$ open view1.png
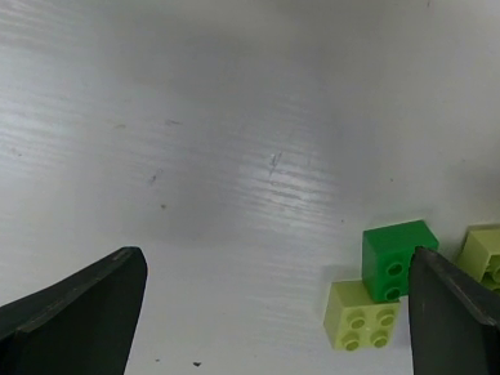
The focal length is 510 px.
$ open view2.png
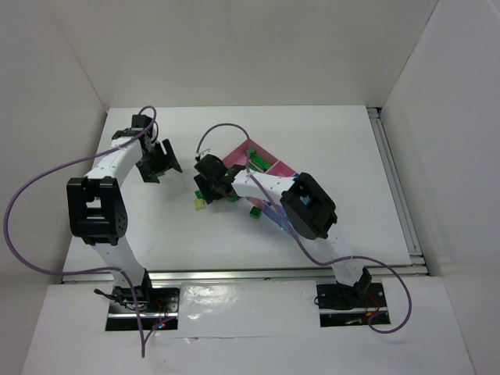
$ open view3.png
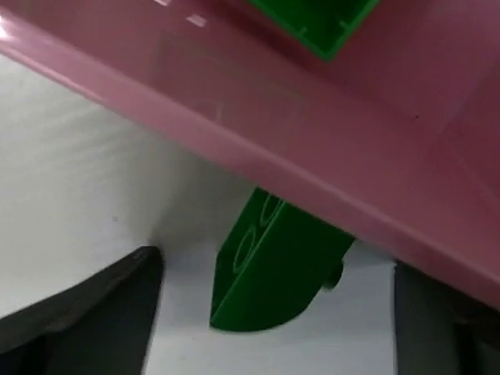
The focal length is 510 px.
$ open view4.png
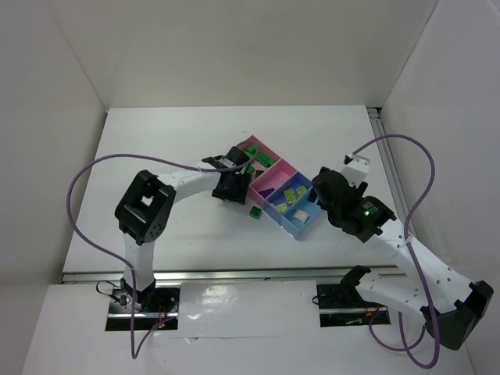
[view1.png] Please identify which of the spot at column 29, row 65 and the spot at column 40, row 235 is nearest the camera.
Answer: spot at column 29, row 65
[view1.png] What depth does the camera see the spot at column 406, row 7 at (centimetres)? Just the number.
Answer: 19.2
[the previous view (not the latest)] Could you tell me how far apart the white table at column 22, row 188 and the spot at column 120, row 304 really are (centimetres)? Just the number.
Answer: 4.9
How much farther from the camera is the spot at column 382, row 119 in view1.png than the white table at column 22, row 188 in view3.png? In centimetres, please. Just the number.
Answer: 7.2
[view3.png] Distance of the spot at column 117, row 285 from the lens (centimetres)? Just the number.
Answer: 11.7
